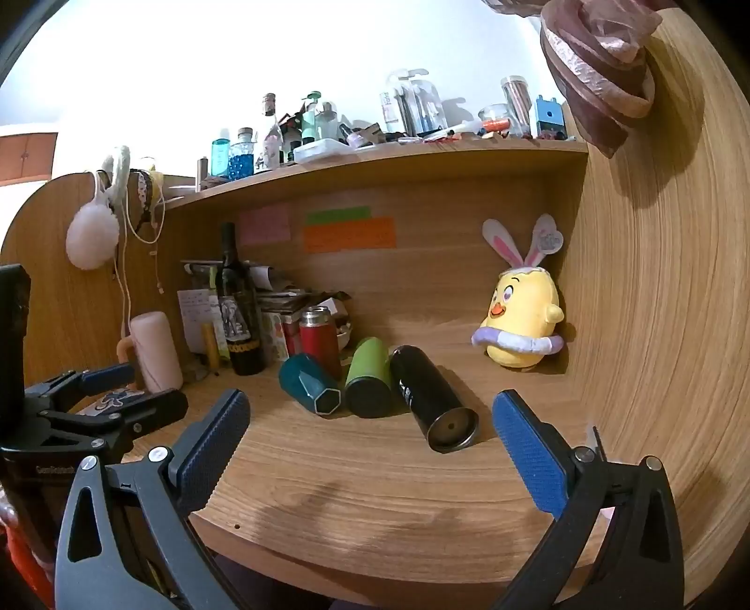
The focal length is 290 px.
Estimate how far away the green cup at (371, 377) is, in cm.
39.5
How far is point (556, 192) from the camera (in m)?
0.401
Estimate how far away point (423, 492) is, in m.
0.240
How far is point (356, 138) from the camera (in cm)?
35.7
